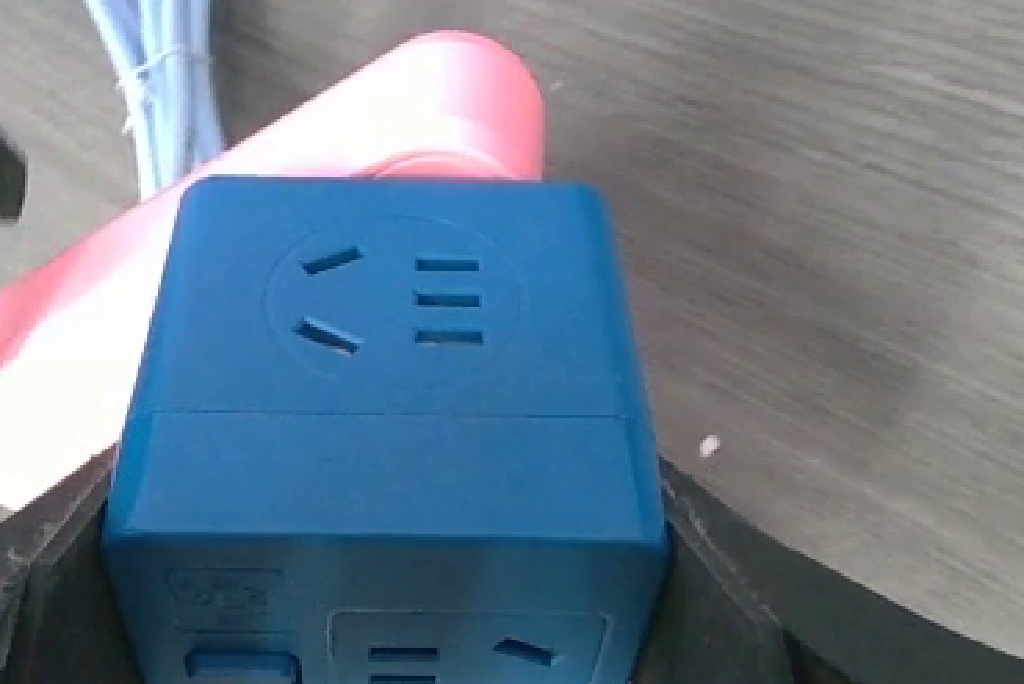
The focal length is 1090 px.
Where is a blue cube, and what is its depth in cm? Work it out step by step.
Location: (386, 524)
Edge pixels: (118, 474), (658, 483)
Size in pixels = sqrt((658 - 118)^2 + (483 - 474)^2) = 540 px
Physical size: about 5.5 cm
Distance from the camera = focal length * physical size / size in pixels = 1090 * 5.5 / 540 = 11.1 cm
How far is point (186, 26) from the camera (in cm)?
30.7
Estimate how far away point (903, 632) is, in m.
0.08
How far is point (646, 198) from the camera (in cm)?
25.7
